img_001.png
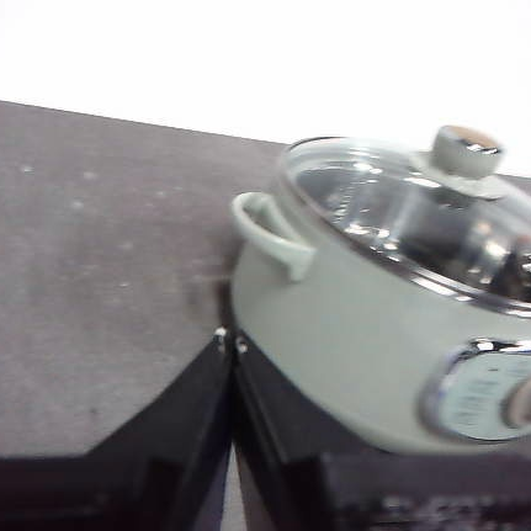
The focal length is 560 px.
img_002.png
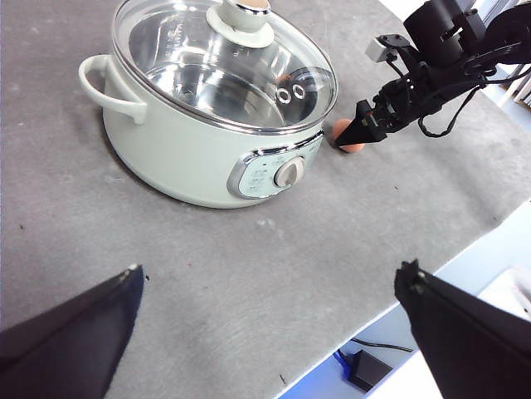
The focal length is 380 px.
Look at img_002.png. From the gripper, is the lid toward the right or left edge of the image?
left

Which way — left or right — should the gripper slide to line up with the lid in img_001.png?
right

